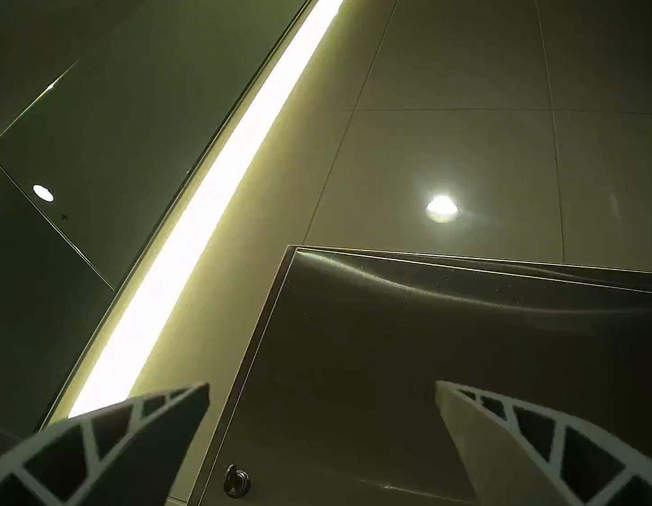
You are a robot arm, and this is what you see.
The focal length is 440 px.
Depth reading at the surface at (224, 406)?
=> 42.1cm
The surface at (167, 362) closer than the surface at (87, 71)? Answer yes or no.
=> Yes
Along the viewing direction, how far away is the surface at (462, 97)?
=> 67.3cm
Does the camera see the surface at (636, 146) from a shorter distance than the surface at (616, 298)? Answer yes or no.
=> No
